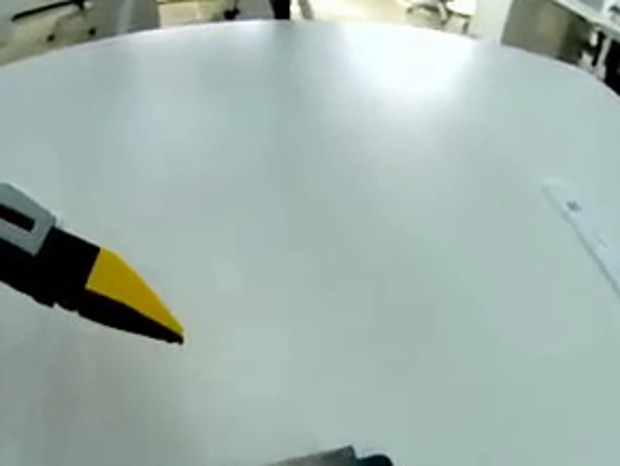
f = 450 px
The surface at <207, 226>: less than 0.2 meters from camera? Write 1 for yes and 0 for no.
0
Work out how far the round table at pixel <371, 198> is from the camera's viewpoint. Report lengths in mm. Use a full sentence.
From the lens, the round table at pixel <371, 198> is about 359 millimeters away.
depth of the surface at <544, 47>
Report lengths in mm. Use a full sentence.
The distance between the lens and the surface at <544, 47> is 3144 millimeters.
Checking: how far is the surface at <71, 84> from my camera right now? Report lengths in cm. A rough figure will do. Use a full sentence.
The distance from the camera to the surface at <71, 84> is 47 centimeters.
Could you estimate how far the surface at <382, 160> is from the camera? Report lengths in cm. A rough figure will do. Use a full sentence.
The surface at <382, 160> sits 40 centimeters from the camera.
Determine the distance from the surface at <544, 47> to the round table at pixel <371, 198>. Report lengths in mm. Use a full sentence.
As the crow flies, the surface at <544, 47> to the round table at pixel <371, 198> is 3713 millimeters.
